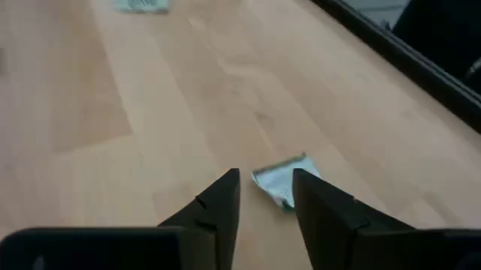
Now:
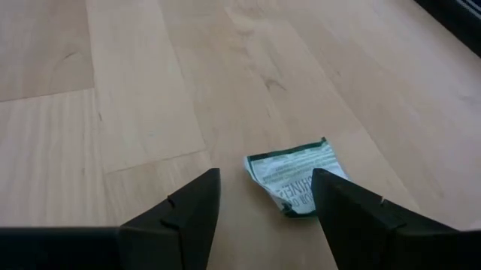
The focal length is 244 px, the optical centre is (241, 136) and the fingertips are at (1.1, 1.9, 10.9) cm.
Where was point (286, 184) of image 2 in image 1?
[282, 188]
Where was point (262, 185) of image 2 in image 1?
[265, 190]
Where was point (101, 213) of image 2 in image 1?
[155, 221]
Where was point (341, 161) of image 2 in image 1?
[319, 168]
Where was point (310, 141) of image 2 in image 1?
[294, 155]
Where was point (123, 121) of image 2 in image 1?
[157, 156]
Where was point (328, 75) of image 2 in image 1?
[303, 107]
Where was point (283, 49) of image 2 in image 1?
[266, 89]
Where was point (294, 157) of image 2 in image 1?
[285, 168]
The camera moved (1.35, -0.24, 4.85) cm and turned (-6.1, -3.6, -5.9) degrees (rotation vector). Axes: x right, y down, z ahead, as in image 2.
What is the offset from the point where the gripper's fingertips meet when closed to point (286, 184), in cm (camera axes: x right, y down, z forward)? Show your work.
In image 1: (282, 188)
Lens distortion: small
Corrected for the turn = (282, 188) rotated by (6.1, 3.6, 5.9) degrees = (293, 167)
Parallax in y = 167 − 184 = -17 px
Pixels from centre = 167 − 136 = 31 px
Depth = (focal length × move down − pixels from centre × move ahead) ÷ parallax = (244 × (-0.24) − 31 × 4.85) ÷ (-17) = (-58.56 − 150.35) ÷ (-17) = -208.91 ÷ (-17) = 12.3 cm
Right of the camera = (x − centre x) × depth ÷ focal length = (286 − 241) × 12.3 ÷ 244 = 2.3 cm
Down from the camera = (y − centre y) × depth ÷ focal length = (184 − 136) × 12.3 ÷ 244 = 2.4 cm
From the fingertips = (right, down, depth) − fingertips = (2.3, 2.4, 12.3) − (1.1, 1.9, 10.9) = (1.2, 0.5, 1.4) cm
Between the fingers? maybe
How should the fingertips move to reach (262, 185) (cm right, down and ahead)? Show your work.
In image 1: (265, 190)
Lens distortion: small
Corrected for the turn = (265, 190) rotated by (6.1, 3.6, 5.9) degrees = (276, 167)
Parallax in y = 167 − 185 = -18 px
Pixels from centre = 167 − 136 = 31 px
Depth = (focal length × move down − pixels from centre × move ahead) ÷ parallax = (244 × (-0.24) − 31 × 4.85) ÷ (-18) = (-58.56 − 150.35) ÷ (-18) = -208.91 ÷ (-18) = 11.6 cm
Right of the camera = (x − centre x) × depth ÷ focal length = (262 − 241) × 11.6 ÷ 244 = 1.0 cm
Down from the camera = (y − centre y) × depth ÷ focal length = (185 − 136) × 11.6 ÷ 244 = 2.3 cm
From the fingertips = (right, down, depth) − fingertips = (1.0, 2.3, 11.6) − (1.1, 1.9, 10.9) = (-0.1, 0.4, 0.7) cm
Between the fingers? yes
